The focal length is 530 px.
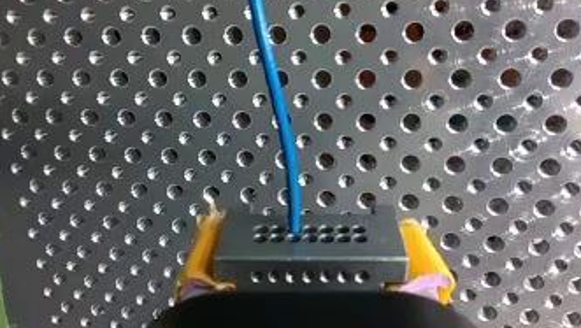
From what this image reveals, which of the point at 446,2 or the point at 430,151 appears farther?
the point at 430,151

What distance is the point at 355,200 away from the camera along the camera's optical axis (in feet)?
0.852

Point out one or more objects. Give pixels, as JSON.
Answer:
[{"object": "connector", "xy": [309, 242]}]

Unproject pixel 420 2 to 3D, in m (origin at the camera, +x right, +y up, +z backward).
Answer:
(0.054, 0.067, -0.219)

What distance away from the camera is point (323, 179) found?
0.847 feet

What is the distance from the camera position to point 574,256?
9.73 inches

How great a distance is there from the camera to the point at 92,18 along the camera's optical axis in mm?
254

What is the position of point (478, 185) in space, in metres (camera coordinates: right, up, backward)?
(0.088, -0.010, -0.246)

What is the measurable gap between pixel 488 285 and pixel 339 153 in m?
0.101

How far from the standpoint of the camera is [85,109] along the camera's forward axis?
0.888 feet

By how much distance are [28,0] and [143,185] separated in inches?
4.12

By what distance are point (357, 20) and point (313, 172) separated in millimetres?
75

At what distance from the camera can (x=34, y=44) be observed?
0.864 ft

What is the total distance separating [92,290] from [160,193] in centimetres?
8.4

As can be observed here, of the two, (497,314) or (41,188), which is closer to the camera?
(497,314)

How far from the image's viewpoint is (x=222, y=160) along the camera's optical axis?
26.6cm

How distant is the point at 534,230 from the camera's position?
0.246m

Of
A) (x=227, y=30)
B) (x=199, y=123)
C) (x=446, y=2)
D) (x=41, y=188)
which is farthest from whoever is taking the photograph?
(x=41, y=188)
